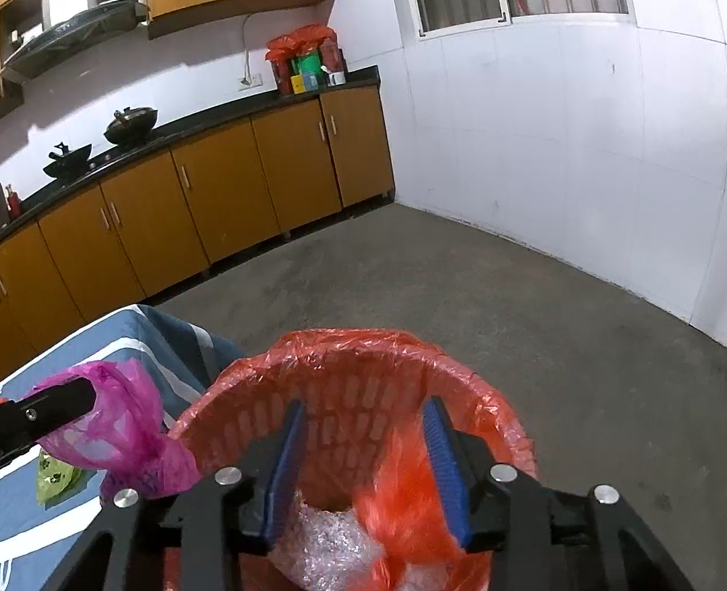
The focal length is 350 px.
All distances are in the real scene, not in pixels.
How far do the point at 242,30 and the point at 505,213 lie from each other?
1956 mm

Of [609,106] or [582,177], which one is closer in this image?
[609,106]

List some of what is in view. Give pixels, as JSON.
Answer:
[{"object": "red trash bag", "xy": [402, 514]}, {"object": "pink trash bag", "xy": [126, 434]}]

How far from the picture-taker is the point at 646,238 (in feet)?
2.964

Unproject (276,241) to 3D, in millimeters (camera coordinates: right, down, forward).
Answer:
(-485, -307, 1929)

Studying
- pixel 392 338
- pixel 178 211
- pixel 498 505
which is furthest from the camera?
pixel 178 211

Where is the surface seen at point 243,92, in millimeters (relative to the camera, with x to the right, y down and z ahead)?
(-757, -1304, 1899)

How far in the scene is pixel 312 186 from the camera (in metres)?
1.846

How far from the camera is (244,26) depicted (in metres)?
1.700

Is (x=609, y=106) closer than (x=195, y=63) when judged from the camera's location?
Yes

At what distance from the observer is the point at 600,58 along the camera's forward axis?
29.63 inches

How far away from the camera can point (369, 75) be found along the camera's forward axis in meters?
1.781

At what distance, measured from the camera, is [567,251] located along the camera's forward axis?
48.92 inches

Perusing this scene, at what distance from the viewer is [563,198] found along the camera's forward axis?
116.0cm

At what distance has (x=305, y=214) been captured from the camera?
1.885m

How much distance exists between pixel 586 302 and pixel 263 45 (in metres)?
2.305

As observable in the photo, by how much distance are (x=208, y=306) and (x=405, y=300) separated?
881 mm

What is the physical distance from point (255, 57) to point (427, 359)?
92.39 inches
